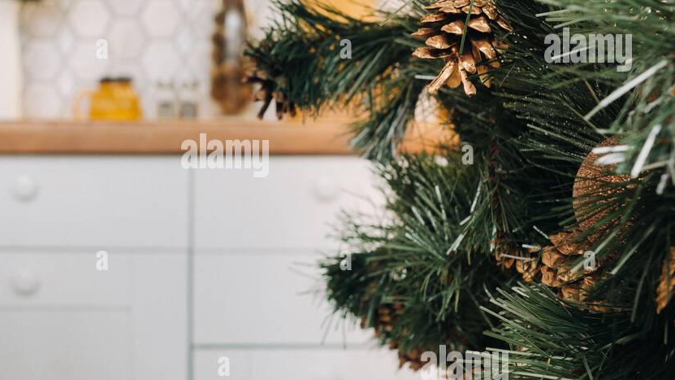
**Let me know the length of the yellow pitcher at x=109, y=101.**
About 12.1 cm.

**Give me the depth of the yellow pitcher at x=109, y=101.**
About 162.9 cm.

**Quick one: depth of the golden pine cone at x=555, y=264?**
About 62.2 cm.

